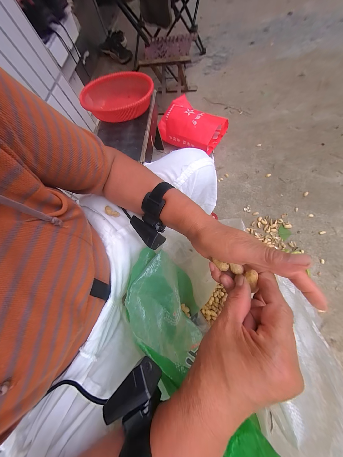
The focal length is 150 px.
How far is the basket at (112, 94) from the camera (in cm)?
62.1
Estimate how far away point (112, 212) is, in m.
0.30
